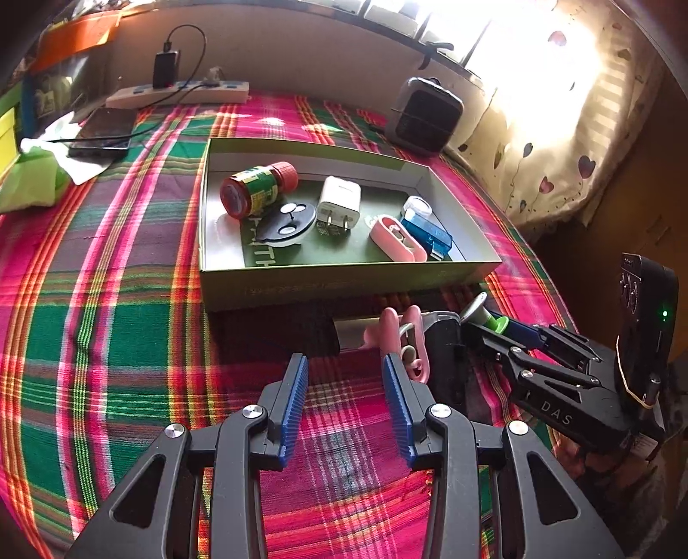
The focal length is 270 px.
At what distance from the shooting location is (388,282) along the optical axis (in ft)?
0.555

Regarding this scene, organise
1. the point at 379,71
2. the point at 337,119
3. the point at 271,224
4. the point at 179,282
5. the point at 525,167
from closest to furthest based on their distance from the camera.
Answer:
the point at 179,282, the point at 271,224, the point at 337,119, the point at 379,71, the point at 525,167

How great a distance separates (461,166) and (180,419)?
2.040 ft

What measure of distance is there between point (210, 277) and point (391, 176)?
23.7 centimetres

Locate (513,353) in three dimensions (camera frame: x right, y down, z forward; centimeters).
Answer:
(10.4, 3.7, 13.5)

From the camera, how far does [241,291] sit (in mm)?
124

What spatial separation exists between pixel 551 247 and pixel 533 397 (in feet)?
3.254

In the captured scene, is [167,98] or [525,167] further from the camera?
[525,167]

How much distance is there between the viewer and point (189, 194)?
0.176 meters

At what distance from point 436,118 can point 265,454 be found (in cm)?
47.7

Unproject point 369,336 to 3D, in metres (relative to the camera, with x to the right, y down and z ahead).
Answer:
(0.016, 0.026, 0.154)

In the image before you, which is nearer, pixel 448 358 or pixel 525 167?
pixel 448 358

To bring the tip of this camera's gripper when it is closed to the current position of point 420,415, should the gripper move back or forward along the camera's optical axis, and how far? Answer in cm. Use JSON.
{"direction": "back", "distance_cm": 5.5}

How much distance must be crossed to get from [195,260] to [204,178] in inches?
2.13

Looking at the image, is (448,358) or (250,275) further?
(448,358)

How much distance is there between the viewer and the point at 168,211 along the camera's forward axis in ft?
0.521

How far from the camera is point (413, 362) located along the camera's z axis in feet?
0.452

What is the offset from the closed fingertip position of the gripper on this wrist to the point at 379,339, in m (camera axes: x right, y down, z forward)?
(0.021, -0.008, 0.018)

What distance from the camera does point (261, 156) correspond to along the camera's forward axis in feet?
0.668

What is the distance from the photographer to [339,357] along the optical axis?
0.478 ft

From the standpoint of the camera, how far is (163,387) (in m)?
0.101

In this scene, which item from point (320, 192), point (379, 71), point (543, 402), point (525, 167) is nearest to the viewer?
point (543, 402)

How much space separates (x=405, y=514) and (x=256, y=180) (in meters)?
0.221

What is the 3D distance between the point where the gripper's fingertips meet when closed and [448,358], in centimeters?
6.1

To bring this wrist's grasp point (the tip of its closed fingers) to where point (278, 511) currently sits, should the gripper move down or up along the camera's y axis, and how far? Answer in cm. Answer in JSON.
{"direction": "down", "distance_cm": 6.5}

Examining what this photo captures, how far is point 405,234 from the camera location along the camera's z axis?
205 millimetres

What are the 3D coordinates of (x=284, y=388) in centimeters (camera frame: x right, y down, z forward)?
(-2.1, 3.5, 9.1)
